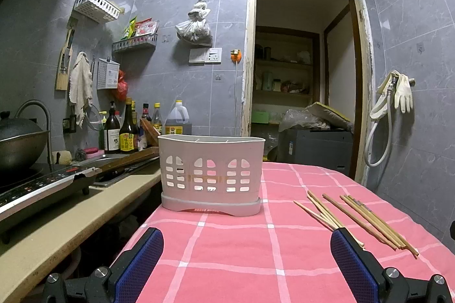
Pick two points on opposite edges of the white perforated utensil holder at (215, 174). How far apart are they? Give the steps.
Physical size ~ 17.6 cm
Edge pixels: (161, 173), (260, 177)
Apparent size = sqrt((260 - 161)**2 + (177 - 173)**2) = 99 px
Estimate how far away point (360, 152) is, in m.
1.071
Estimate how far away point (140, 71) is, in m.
0.921
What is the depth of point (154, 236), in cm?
10.2
